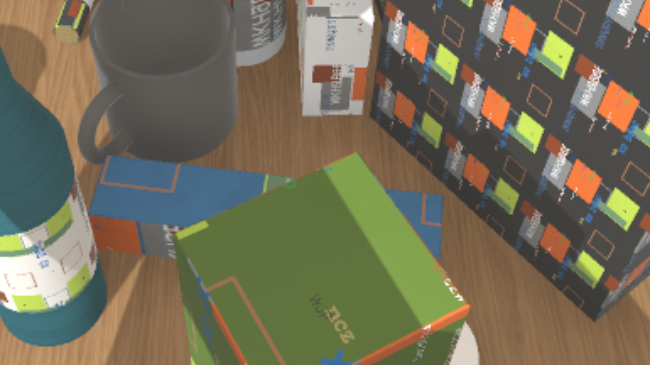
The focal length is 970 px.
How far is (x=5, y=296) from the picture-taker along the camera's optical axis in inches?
18.72

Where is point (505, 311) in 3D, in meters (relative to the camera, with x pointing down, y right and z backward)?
(0.071, 0.099, -0.547)

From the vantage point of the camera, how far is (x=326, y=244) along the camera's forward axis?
0.315 meters

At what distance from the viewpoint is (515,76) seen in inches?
18.94

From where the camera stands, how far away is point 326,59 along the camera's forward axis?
57.4cm

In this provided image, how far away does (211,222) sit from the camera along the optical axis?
0.317 metres

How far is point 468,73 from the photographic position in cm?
51.0

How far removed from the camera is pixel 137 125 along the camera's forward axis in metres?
0.564

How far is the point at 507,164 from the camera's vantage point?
528 millimetres

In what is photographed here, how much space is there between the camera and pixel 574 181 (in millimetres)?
490
